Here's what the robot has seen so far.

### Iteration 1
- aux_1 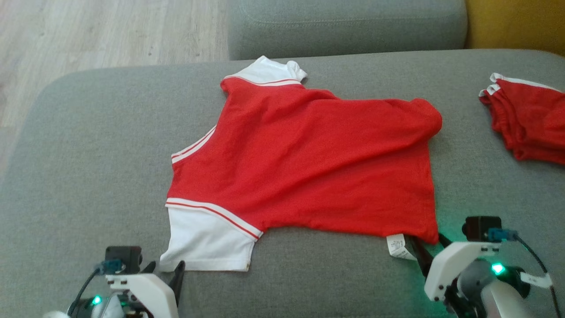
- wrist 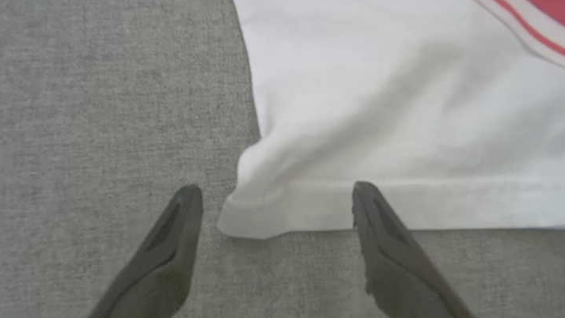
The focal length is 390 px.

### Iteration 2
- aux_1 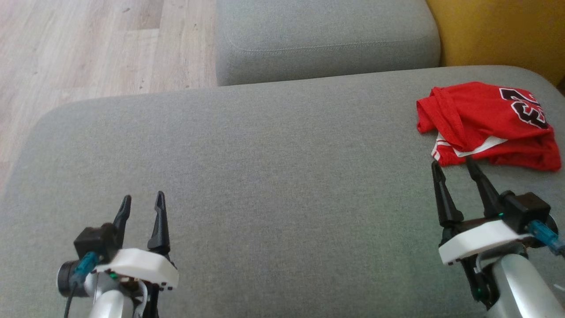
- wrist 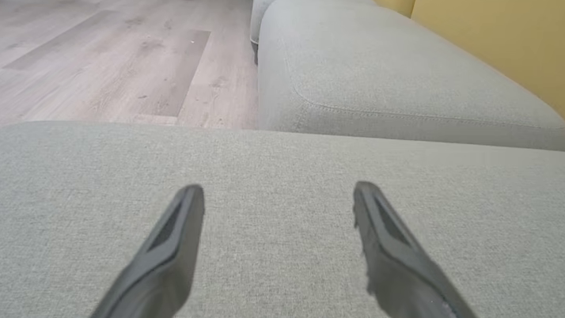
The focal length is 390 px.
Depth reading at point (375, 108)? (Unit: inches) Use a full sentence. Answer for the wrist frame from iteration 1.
Along the camera's viewing axis, point (375, 108) is 4.6 inches out.
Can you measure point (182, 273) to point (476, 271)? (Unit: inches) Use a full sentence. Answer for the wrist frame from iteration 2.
As the crow flies, point (182, 273) to point (476, 271) is 10.1 inches.
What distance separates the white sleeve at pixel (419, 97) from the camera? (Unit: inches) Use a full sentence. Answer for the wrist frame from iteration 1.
Measured from the camera, the white sleeve at pixel (419, 97) is 4.9 inches away.
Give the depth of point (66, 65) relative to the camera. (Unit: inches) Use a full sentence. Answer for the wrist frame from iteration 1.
The camera sees point (66, 65) at a depth of 4.8 inches.
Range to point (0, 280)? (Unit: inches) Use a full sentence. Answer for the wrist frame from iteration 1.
The camera's distance to point (0, 280) comes out to 4.2 inches.
